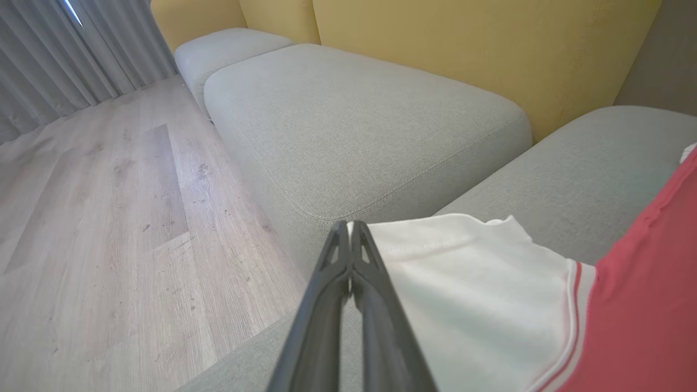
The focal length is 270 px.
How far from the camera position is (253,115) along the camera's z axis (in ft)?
2.292

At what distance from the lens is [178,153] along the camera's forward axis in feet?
4.593

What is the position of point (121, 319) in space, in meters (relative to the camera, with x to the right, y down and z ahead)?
(-0.643, 0.320, 0.729)

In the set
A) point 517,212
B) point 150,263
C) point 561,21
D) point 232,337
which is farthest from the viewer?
point 150,263

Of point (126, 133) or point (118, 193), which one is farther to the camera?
point (126, 133)

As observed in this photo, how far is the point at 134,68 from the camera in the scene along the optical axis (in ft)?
8.176

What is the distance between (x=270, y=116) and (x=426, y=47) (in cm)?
48.6

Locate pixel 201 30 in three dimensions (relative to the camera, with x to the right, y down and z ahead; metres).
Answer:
(-1.093, -1.324, 1.937)

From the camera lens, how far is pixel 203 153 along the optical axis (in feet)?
4.448

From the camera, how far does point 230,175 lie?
1168 millimetres

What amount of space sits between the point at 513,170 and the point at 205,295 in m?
0.807

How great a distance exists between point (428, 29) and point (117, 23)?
2.999 meters

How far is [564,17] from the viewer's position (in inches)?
18.29

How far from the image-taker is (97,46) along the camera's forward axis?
2252 mm

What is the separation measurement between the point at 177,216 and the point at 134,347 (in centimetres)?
49.4

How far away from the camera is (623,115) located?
1.455 feet

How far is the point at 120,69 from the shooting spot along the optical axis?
2.419m

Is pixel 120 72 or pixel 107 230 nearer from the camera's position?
pixel 107 230

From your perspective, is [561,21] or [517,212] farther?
[561,21]

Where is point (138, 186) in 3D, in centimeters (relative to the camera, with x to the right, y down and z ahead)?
(-98.6, -9.7, 122.4)

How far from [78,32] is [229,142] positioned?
2.741 metres

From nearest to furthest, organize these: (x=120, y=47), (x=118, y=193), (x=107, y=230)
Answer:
(x=107, y=230) < (x=118, y=193) < (x=120, y=47)

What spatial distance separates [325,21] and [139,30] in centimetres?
235.6
